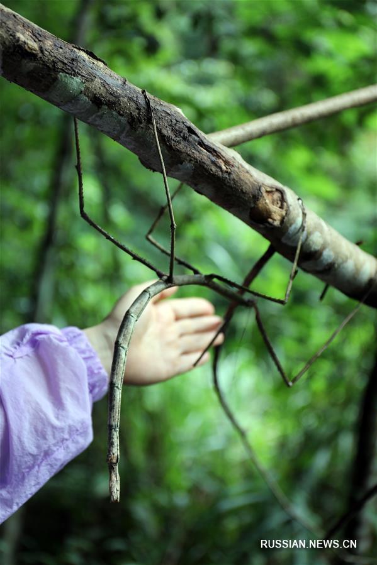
Operator: The ruffled cuff at (89, 362) — how long is it? No need to be exact.
Robot: 7 cm
Operator: Can the hand, opened 1.8 cm, get around the knot on branch at (269, 207)? Reply YES or NO.
Robot: NO
Operator: How far back from the lens is the ruffled cuff at (89, 362)? No need to be exact.
Robot: 76 cm
Operator: how far away is the ruffled cuff at (89, 362) from the knot on branch at (269, 207)
No need to be exact.
Robot: 23 cm
Operator: Give me the depth of the knot on branch at (269, 207). No need to be exact.
Robot: 68 cm
